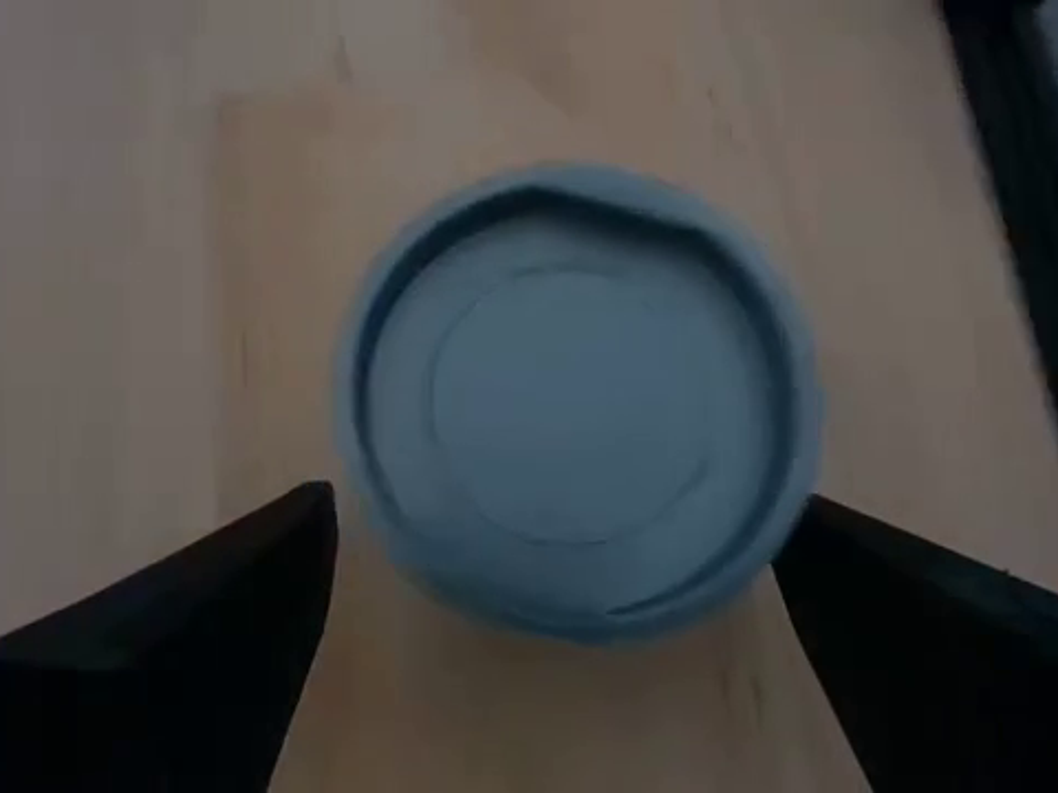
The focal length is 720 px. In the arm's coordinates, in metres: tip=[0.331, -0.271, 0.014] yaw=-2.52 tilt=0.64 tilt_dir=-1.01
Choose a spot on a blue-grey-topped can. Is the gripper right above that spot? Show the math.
Blue-grey-topped can: at (624, 525)
Where the gripper would land: (570, 528)
Error right in the image ≈ 0.004 m
Error up in the image ≈ -0.002 m
Image right, in the arm's axes = (cos(yaw), sin(yaw)) = (cos(-2.52), sin(-2.52)) = (-0.813, -0.582)
Image up, in the arm's axes = (-sin(yaw), cos(yaw)) = (0.582, -0.813)
Move = error right × image right + error up × image up = 0.004 × (-0.813, -0.582) + (-0.002) × (0.582, -0.813) = (-0.004, -0.001) m
New position = tip + move = (0.331, -0.271) + (-0.004, -0.001) = (0.327, -0.272) m
Distance to move = √((-0.004)² + (-0.001)²) = 0.004 m
Lined up (within 0.02 m)? 0.004 < 0.02, so yes
